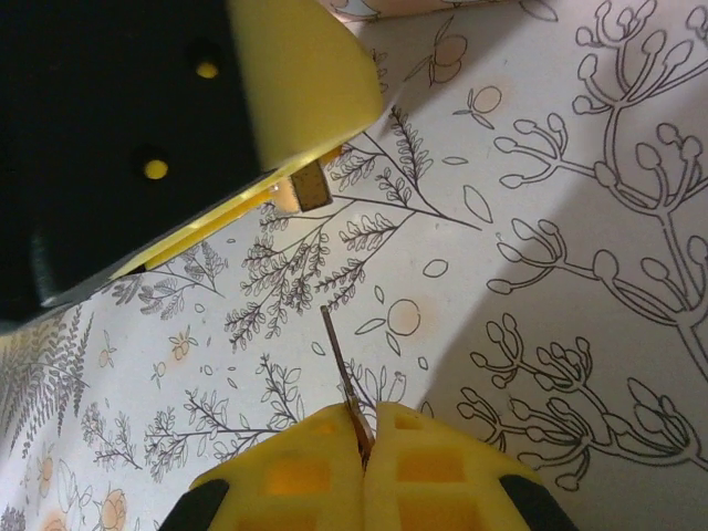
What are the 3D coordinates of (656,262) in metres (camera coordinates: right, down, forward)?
(0.052, 0.000, 0.074)

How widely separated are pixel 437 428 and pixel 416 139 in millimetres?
71

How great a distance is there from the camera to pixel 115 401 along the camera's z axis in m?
0.181

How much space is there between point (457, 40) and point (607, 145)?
5.0 cm

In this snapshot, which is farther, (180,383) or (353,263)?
(180,383)

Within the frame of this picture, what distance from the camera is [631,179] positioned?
0.079 meters

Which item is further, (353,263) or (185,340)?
(185,340)

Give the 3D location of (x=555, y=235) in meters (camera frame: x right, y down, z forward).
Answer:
(0.039, -0.006, 0.085)

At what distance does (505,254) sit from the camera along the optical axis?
0.091 metres

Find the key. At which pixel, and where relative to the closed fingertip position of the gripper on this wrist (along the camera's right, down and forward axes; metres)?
(341, 360), offset (-0.005, -0.012, 0.016)

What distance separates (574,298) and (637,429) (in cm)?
2.4

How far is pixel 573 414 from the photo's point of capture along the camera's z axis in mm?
77

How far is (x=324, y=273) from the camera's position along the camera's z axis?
12.2cm

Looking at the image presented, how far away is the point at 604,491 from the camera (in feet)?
0.235

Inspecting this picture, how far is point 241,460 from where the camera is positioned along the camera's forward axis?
69mm

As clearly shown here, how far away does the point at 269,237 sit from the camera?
140mm

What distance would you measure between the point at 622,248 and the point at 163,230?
0.078m

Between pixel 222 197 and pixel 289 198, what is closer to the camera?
pixel 222 197
